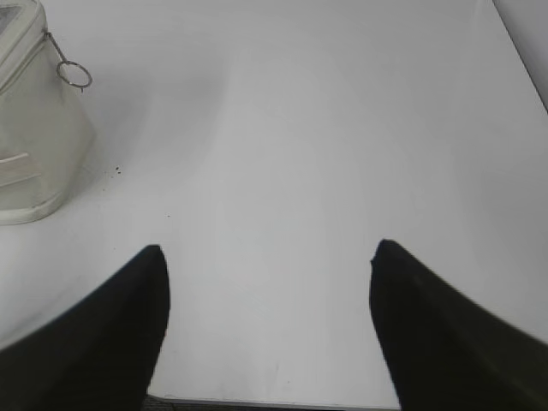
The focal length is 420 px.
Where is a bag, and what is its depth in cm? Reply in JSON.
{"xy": [35, 145], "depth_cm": 34.2}
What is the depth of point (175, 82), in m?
0.500
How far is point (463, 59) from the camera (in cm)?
54.2
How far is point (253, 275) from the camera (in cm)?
36.2
